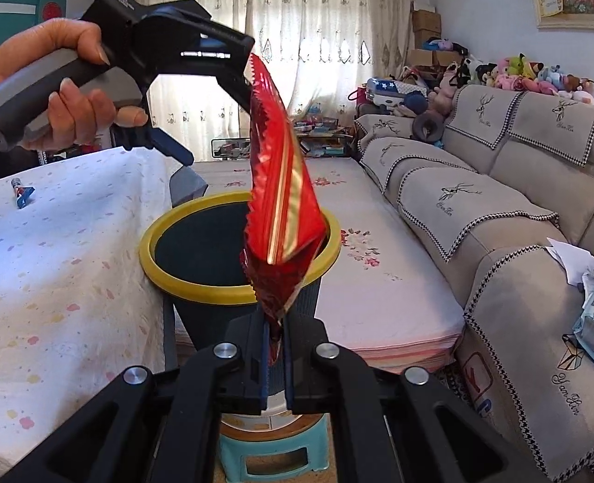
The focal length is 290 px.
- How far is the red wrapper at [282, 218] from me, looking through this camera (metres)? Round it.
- Around 0.07 m.
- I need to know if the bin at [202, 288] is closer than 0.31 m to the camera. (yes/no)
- Yes.
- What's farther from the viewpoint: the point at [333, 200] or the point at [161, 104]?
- My answer is the point at [161, 104].
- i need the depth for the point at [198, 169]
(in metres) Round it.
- The point at [198, 169] sits about 2.22 m away.
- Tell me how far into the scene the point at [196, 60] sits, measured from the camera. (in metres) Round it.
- Estimated at 0.16 m.
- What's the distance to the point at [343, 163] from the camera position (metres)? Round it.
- That's 2.26 m.
